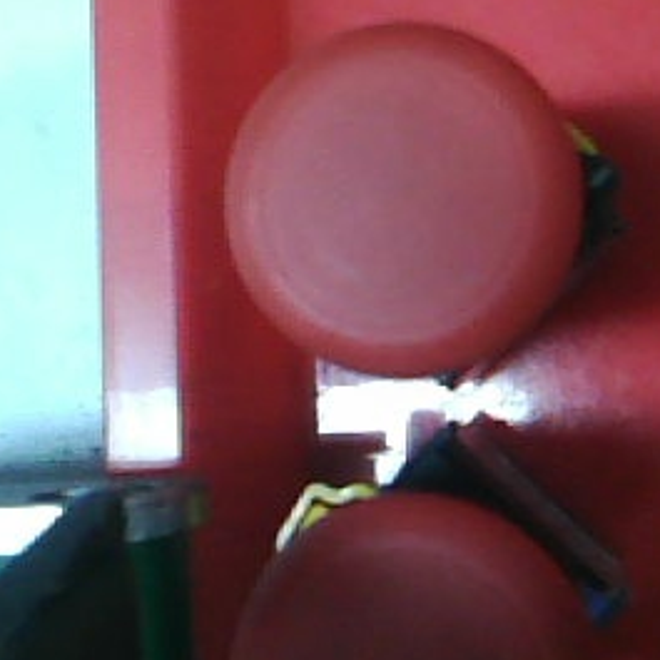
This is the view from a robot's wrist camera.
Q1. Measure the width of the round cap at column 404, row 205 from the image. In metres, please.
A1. 0.039 m.

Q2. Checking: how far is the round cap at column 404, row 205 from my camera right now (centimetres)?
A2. 13.1 cm.

